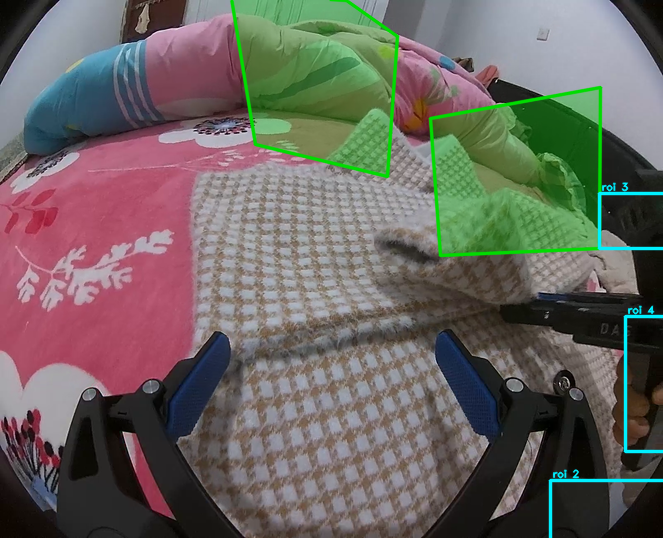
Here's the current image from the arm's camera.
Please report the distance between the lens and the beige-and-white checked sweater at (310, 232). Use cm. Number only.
19.6
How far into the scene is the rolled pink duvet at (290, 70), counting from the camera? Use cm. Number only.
42.9
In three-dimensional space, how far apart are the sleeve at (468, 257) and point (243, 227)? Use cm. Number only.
15.3
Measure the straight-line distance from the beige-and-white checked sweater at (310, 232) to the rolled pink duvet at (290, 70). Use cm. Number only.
46.3
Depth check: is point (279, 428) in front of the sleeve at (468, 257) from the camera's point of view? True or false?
True.
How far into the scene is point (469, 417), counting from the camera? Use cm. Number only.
7.2
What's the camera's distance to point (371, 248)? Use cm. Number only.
19.8
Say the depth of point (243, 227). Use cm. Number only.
18.0
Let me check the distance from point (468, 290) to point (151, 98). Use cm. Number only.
59.5
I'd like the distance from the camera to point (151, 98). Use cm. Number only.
32.8
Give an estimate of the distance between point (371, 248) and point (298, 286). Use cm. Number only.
7.1
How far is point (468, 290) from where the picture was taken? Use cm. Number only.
14.4
